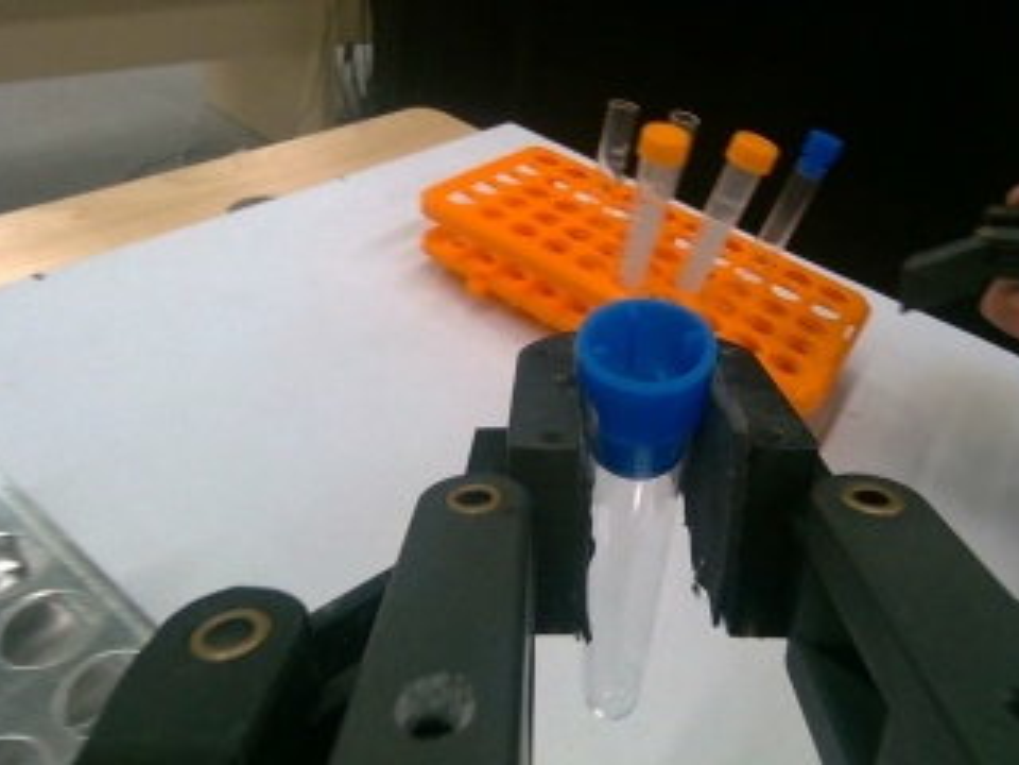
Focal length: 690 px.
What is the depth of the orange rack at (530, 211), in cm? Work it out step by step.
True span ~ 24.5 cm
Opposite edges: (434, 186), (842, 366)
Span in the image = sqrt((842 - 434)**2 + (366 - 186)**2) = 446 px
Distance = focal length * true span / span in the image = 690 * 24.5 / 446 = 37.9 cm
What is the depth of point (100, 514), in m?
0.257
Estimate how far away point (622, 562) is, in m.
0.112
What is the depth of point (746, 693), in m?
0.254
